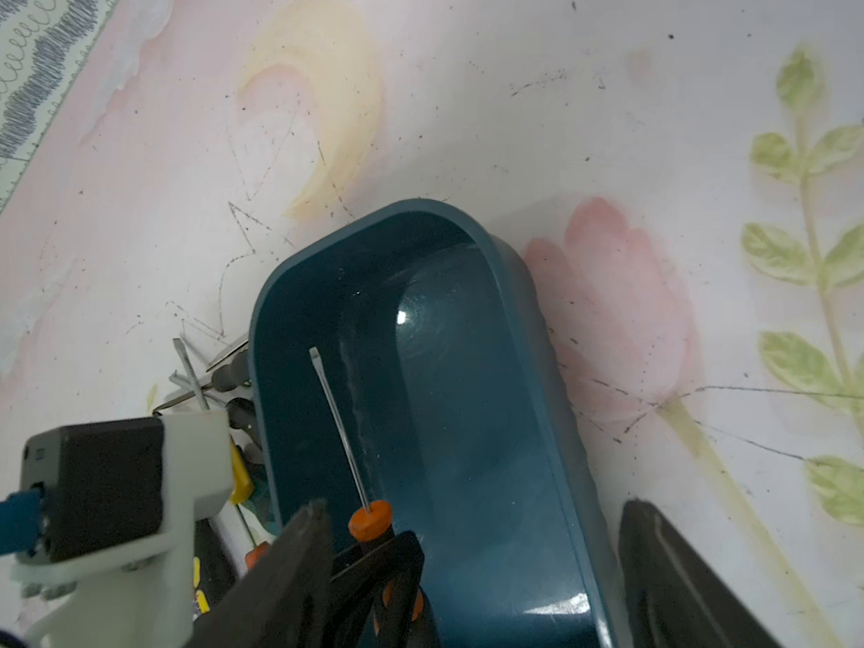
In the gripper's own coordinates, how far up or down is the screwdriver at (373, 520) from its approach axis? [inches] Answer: down 4.3 inches
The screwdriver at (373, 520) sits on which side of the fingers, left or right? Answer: left
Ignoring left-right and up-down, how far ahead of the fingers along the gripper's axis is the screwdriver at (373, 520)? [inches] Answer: roughly 3.3 inches
